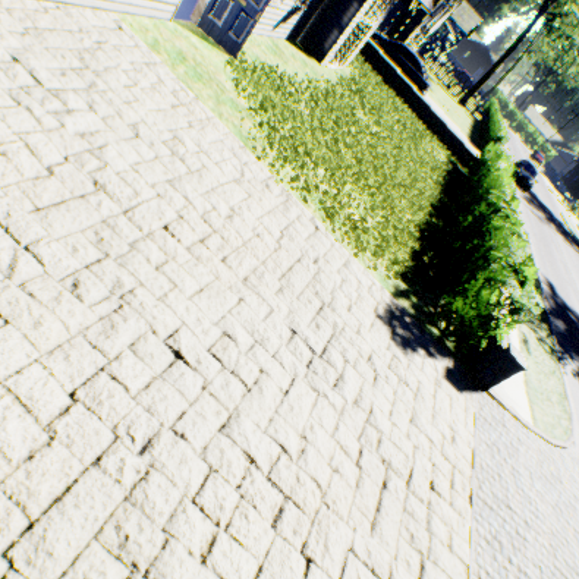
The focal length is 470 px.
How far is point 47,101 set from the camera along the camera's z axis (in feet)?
20.6

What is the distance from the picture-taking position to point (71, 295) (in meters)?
4.50

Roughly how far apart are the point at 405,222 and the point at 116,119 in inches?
329

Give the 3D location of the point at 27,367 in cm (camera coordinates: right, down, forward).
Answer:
(-215, 65, 374)

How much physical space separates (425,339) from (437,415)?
1.98m

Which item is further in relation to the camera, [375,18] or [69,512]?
[375,18]

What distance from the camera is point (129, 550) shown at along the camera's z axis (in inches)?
129

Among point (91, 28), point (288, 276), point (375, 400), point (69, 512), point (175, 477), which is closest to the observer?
point (69, 512)

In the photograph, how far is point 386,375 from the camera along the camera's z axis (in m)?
7.37

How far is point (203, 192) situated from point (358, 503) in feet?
16.2

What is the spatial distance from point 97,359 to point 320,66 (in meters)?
16.9

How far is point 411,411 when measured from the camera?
7.17m

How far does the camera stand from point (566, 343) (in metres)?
17.1

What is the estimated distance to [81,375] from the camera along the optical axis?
3997mm

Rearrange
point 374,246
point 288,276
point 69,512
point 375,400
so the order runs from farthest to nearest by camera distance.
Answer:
point 374,246
point 288,276
point 375,400
point 69,512

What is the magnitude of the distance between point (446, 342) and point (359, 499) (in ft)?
17.8

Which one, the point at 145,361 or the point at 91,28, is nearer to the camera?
the point at 145,361

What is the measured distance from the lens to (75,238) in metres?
5.03

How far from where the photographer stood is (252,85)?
11998 mm

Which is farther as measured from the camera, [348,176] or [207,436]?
[348,176]

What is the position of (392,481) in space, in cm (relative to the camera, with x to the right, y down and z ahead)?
(132, 248, 576)

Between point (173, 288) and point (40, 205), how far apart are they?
159 cm

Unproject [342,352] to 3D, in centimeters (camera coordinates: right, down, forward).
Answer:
(79, 98, 697)
